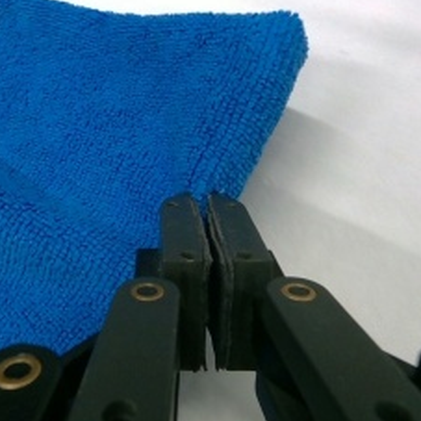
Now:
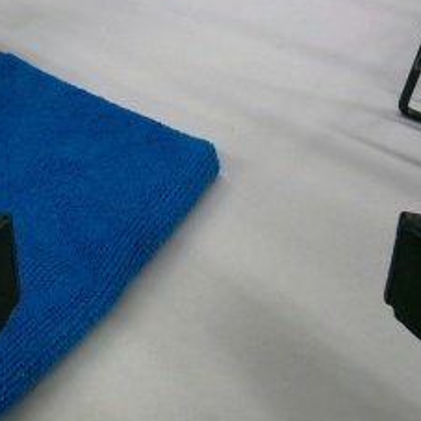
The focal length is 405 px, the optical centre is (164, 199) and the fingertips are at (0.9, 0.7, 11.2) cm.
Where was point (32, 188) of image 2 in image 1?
[77, 153]
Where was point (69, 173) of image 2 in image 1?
[121, 125]
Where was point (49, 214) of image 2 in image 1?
[109, 183]
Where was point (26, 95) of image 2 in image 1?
[36, 35]
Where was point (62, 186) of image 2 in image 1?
[116, 143]
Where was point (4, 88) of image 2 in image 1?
[4, 30]
